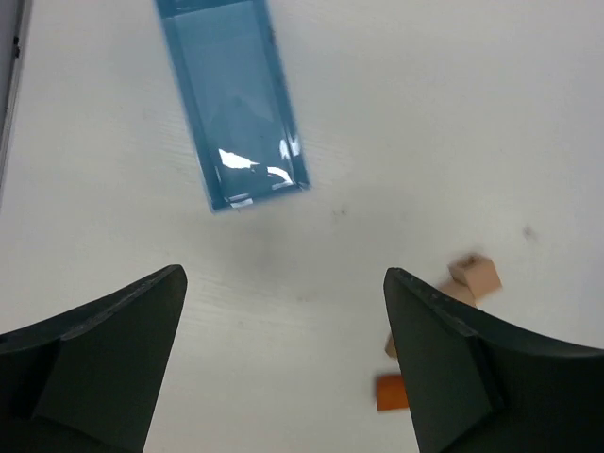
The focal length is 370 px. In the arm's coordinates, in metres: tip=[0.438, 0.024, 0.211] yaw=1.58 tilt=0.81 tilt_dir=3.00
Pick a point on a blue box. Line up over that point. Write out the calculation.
Blue box: at (241, 105)
Spot straight below the gripper: (260, 233)
Error right in the picture ≈ -0.016 m
Error up in the picture ≈ 0.114 m
Picture right, in the arm's axes = (cos(yaw), sin(yaw)) = (cos(1.58), sin(1.58)) = (-0.009, 1.000)
Picture up, in the arm's axes = (-sin(yaw), cos(yaw)) = (-1.000, -0.009)
Move = error right × picture right + error up × picture up = -0.016 × (-0.009, 1.000) + 0.114 × (-1.000, -0.009) = (-0.114, -0.017) m
Target = tip + move = (0.438, 0.024) + (-0.114, -0.017) = (0.324, 0.007) m
Length of the move = √((-0.114)² + (-0.017)²) = 0.115 m
Lined up before moving (within 0.02 m)? 0.115 ≥ 0.02, so no
